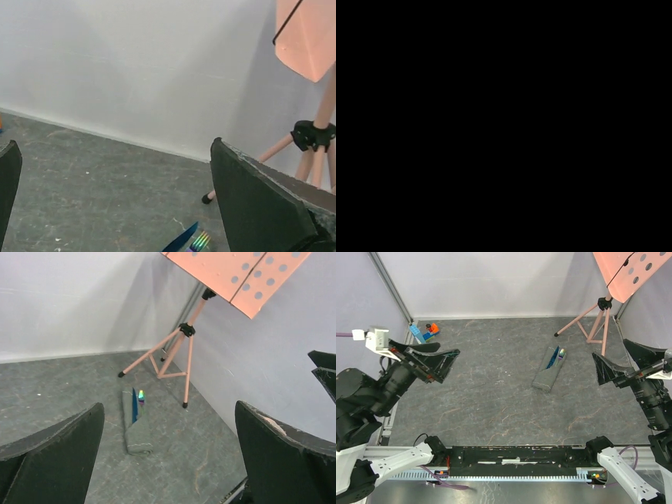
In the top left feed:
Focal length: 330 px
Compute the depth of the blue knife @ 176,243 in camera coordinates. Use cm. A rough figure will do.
68 centimetres, roughly.
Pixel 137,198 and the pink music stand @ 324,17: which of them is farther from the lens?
The farther one is pixel 137,198.
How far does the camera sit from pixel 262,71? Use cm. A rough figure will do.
76 centimetres.
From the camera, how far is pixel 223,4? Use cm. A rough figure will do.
The camera is 70 centimetres from pixel 223,4.
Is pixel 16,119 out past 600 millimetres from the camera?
yes
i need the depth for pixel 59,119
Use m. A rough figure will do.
Pixel 59,119 sits about 1.02 metres away.
